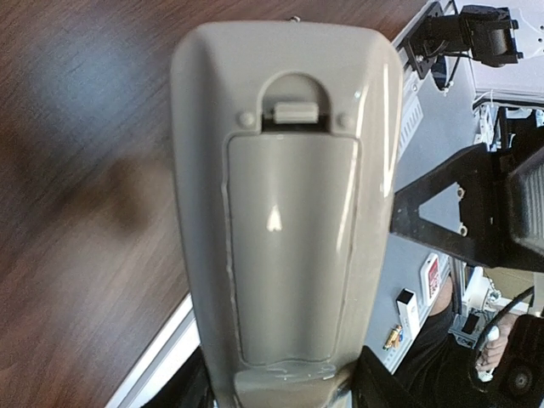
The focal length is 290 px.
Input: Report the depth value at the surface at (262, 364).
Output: Roughly 2.6 in
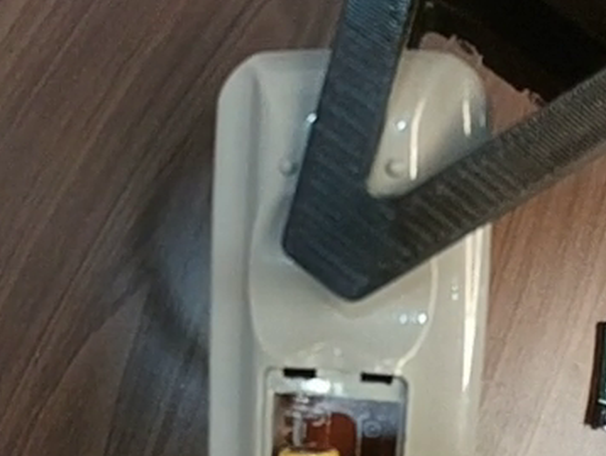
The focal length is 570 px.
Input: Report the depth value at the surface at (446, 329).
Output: Roughly 3.4 in
